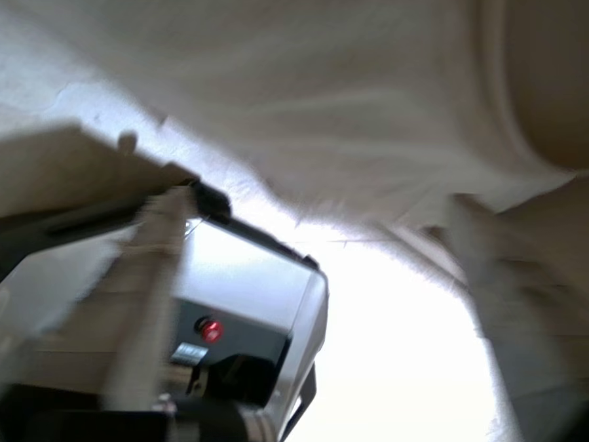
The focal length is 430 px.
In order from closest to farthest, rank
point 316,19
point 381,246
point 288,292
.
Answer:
point 316,19 < point 288,292 < point 381,246

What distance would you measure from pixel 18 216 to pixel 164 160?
8.31 inches

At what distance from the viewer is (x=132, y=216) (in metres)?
0.417

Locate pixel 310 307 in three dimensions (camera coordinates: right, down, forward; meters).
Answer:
(0.021, 0.117, 0.571)

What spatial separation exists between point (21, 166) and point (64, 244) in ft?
0.775

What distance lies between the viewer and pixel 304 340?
59.5cm

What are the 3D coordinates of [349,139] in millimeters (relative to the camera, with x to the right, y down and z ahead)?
(30, -44, 234)

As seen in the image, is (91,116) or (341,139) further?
(91,116)

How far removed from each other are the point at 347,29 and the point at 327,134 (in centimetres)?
6.5

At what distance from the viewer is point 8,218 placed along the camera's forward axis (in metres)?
0.541

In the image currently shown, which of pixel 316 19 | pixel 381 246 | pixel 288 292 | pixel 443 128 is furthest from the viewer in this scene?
pixel 381 246

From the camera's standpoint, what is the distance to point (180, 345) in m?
0.499

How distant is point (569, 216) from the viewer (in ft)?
0.943

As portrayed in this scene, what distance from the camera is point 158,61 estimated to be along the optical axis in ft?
0.548

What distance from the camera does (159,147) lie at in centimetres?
63.2

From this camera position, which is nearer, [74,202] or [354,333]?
[74,202]

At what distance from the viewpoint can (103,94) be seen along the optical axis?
0.563m

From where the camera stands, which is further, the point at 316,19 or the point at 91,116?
the point at 91,116

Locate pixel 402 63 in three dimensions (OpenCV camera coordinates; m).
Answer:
(0.047, -0.069, 0.188)

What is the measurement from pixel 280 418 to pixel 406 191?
0.476 metres

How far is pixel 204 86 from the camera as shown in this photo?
188mm

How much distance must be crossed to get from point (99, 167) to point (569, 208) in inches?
22.12

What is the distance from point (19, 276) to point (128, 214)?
0.111m
